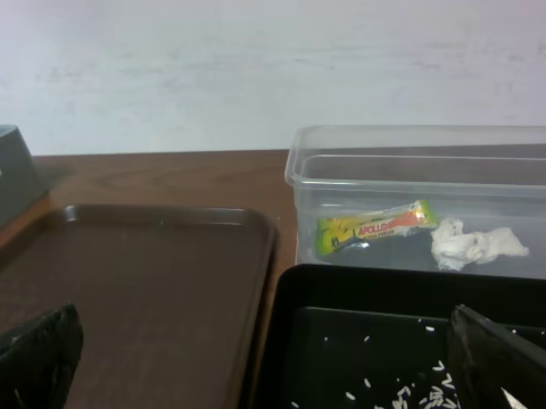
Is the snack wrapper at (399, 220) less than 0.4 m from where the fingers end? (Y/N)
Answer:
Y.
